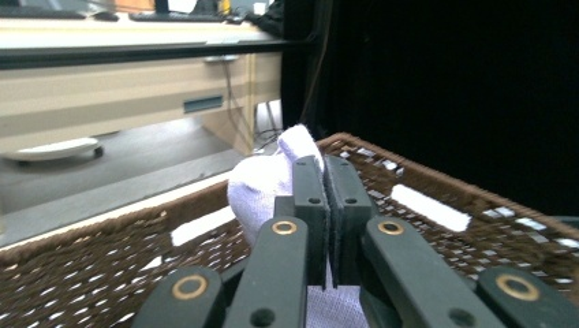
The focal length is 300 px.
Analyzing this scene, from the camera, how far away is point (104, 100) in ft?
4.075

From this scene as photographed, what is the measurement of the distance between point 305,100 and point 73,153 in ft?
4.345

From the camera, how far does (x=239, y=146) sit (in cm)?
190.4

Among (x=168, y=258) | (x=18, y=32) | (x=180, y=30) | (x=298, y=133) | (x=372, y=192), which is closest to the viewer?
(x=298, y=133)

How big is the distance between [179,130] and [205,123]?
0.189 meters

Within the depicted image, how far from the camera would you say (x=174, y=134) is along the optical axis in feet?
6.790

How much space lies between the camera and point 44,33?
104.4 cm

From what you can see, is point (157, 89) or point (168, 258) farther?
point (157, 89)

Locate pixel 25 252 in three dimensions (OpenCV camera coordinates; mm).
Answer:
(-169, 56, 187)

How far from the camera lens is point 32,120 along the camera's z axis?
1.116 meters

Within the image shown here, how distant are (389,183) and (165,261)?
0.248 meters

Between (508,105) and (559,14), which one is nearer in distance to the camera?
(559,14)

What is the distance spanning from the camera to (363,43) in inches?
57.69

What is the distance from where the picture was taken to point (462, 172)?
1.264 metres

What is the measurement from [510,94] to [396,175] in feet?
3.344

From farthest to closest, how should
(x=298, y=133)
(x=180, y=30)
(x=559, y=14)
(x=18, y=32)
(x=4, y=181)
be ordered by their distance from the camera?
(x=4, y=181)
(x=180, y=30)
(x=18, y=32)
(x=559, y=14)
(x=298, y=133)

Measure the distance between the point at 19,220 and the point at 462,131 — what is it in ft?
6.251

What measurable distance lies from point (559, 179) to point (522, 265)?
103.9 centimetres

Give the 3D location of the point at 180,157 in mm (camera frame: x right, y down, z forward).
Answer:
(-666, -38, 1808)

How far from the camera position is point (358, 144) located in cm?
36.2

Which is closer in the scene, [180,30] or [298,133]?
[298,133]

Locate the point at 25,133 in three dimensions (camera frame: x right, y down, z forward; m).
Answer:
(-1.008, -0.118, 1.120)

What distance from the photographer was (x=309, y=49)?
1.457 metres
